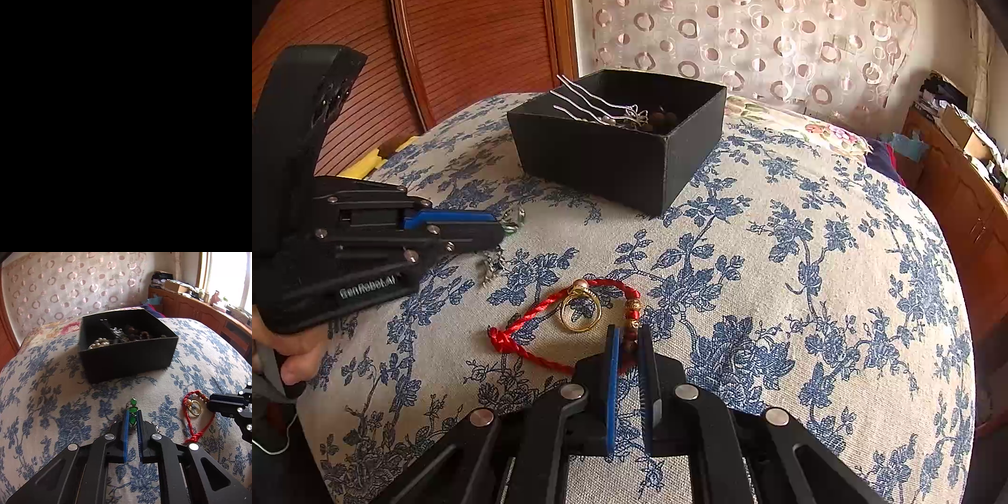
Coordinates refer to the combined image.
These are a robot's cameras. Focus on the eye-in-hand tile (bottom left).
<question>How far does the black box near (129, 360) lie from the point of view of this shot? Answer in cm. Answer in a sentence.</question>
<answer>The range from the camera to the black box near (129, 360) is 15.0 cm.</answer>
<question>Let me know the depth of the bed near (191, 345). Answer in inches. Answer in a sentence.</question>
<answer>The bed near (191, 345) lies at roughly 9.3 in from the camera.</answer>
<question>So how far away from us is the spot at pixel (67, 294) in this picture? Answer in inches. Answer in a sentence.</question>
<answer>Looking through the camera, the spot at pixel (67, 294) is about 52.9 in away.</answer>
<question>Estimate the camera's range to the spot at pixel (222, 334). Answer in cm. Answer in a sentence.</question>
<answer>The depth of the spot at pixel (222, 334) is 90.5 cm.</answer>
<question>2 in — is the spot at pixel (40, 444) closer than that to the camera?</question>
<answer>no</answer>
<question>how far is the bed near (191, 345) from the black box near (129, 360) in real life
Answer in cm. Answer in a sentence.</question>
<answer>distance from the black box near (129, 360) to the bed near (191, 345) is roughly 17.5 cm</answer>
